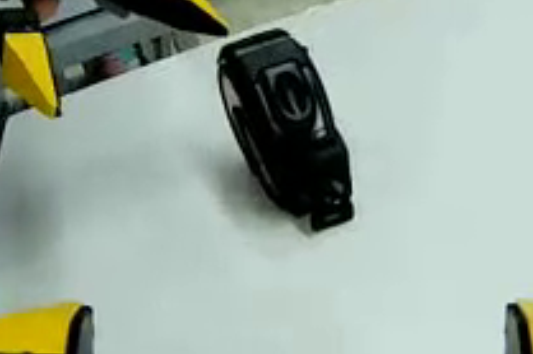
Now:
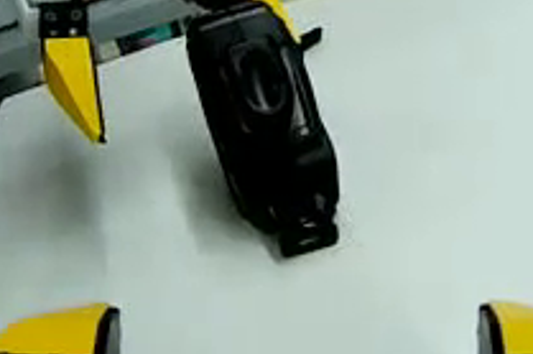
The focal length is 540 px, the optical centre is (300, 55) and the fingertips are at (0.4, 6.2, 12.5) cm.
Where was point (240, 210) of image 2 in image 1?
[273, 198]
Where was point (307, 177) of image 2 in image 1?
[326, 167]
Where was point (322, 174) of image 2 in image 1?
[337, 165]
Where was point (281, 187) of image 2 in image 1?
[308, 177]
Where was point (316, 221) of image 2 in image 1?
[338, 200]
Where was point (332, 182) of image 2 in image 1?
[345, 171]
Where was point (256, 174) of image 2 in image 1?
[288, 169]
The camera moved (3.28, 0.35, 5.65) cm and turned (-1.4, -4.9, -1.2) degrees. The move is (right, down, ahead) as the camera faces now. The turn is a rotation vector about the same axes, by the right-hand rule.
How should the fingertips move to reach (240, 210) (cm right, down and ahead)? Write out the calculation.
Match in image 1: (273, 198)
Lens distortion: small
Corrected for the turn = (273, 198) rotated by (1.4, 4.9, 1.2) degrees = (316, 184)
Disparity in x = 316 - 240 = 76 px
Pixels from centre = 316 - 300 = 16 px
Depth = (focal length × move right - pixels from centre × move ahead) / disparity = (540 × 3.28 - 16 × 5.65) / 76 = (1771.2 - 90.4) / 76 = 1680.8 / 76 = 22.1 cm
Right of the camera ≈ -2.5 cm
Down from the camera ≈ 6.5 cm
From the fingertips = (right, down, depth) - fingertips = (-2.5, 6.5, 22.1) - (0.4, 6.2, 12.5) = (-2.9, 0.3, 9.6) cm
Between the fingers? no
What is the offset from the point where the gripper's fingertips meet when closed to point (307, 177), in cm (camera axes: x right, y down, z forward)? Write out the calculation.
Match in image 1: (326, 167)
Lens distortion: small
Corrected for the turn = (326, 167) rotated by (1.4, 4.9, 1.2) degrees = (370, 155)
Disparity in x = 370 - 307 = 63 px
Pixels from centre = 370 - 300 = 70 px
Depth = (focal length × move right - pixels from centre × move ahead) / disparity = (540 × 3.28 - 70 × 5.65) / 63 = (1771.2 - 395.5) / 63 = 1375.7 / 63 = 21.8 cm
Right of the camera = (x - centre x) × depth / focal length = (307 - 300) × 21.8 / 540 = 0.3 cm
Down from the camera = (y - centre y) × depth / focal length = (177 - 55) × 21.8 / 540 = 4.9 cm
From the fingertips = (right, down, depth) - fingertips = (0.3, 4.9, 21.8) - (0.4, 6.2, 12.5) = (-0.1, -1.3, 9.3) cm
Between the fingers? no
